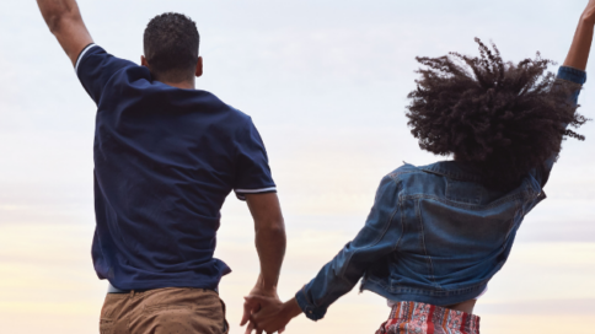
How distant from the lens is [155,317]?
140 inches

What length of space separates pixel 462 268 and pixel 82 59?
66.3 inches

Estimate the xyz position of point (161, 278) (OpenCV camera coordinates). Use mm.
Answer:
(-492, 404, 3607)

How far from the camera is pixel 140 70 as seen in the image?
3809mm

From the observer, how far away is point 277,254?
3.87 metres

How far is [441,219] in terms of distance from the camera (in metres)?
3.31

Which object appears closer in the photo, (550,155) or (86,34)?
(550,155)

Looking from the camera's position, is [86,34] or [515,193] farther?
[86,34]

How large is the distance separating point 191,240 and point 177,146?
345 mm

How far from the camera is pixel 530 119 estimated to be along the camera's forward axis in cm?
334

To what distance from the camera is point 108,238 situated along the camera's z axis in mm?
3835

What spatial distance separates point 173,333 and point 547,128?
1.50 meters

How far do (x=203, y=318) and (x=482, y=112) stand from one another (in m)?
1.26

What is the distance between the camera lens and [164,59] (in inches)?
151

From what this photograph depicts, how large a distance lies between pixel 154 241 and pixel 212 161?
36 centimetres

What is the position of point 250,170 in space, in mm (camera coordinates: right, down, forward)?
(-176, 12, 3715)

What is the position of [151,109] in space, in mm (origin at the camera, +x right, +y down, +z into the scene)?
(-537, -210, 3708)

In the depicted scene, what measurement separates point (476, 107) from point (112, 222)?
1439 mm

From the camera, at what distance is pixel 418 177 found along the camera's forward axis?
132 inches

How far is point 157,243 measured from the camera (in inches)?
143
